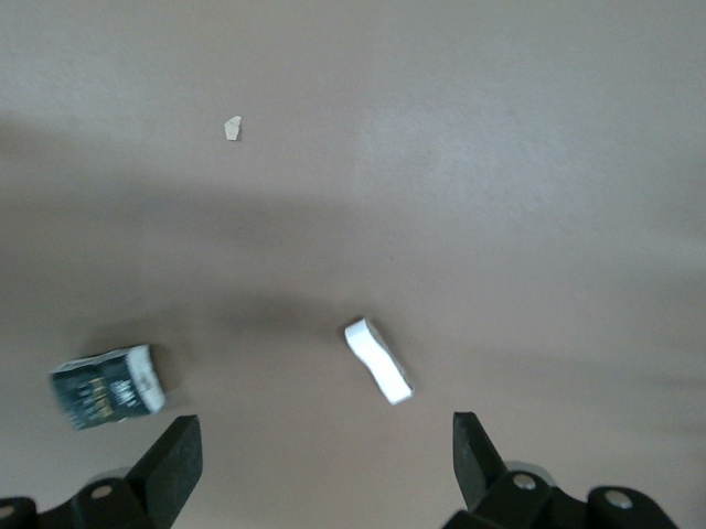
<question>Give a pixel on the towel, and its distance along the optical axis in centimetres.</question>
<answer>Not in this picture</answer>
<question>Locate the white block with one point.</question>
<answer>(378,362)</answer>
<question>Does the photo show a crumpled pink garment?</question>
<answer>No</answer>
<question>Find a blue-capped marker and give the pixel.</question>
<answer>No blue-capped marker in view</answer>
<question>does the spot at pixel (461,260) exceed 70 cm in distance from the camera</question>
<answer>No</answer>
